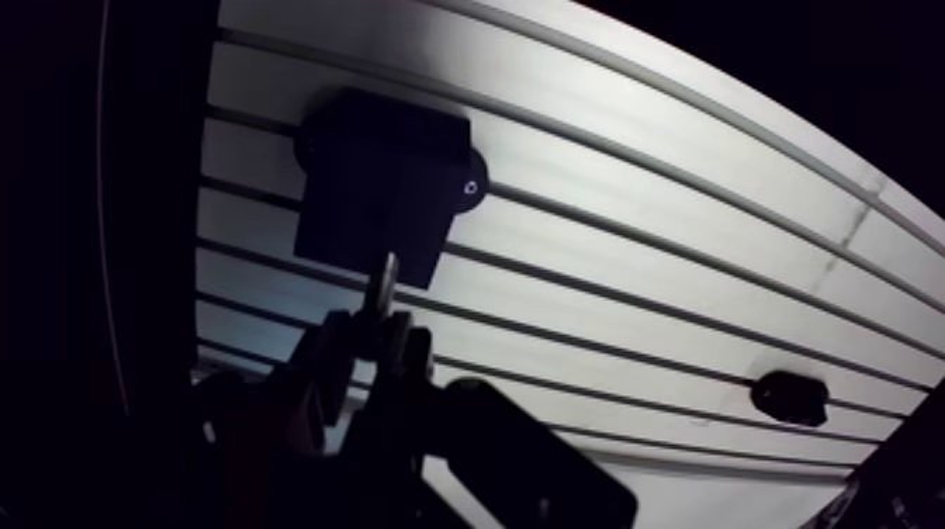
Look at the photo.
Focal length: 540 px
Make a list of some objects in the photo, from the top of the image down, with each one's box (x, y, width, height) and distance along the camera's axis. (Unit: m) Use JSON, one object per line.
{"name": "small black plastic part", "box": [294, 87, 195, 201], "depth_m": 0.248}
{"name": "small black plastic part", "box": [751, 371, 79, 55], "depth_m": 0.429}

